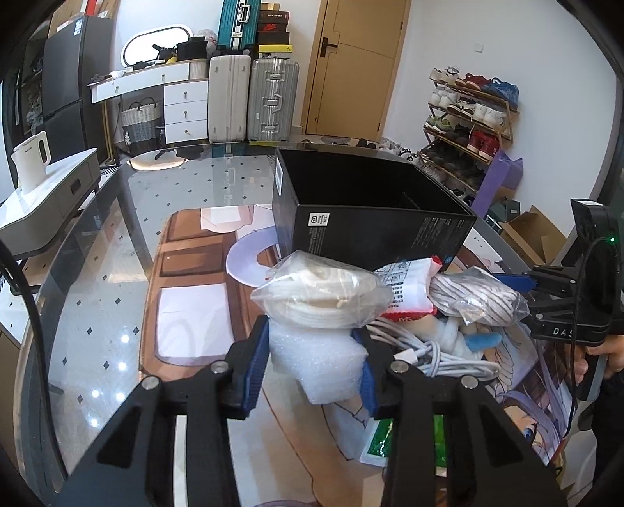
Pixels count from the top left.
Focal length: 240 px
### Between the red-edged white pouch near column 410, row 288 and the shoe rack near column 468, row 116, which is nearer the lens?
the red-edged white pouch

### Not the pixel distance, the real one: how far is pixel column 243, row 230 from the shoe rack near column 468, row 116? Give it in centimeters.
163.4cm

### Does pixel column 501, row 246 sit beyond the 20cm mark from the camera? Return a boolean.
true

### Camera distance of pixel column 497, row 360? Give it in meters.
0.156m

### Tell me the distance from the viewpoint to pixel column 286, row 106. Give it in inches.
59.9in

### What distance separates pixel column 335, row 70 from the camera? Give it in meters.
1.770m

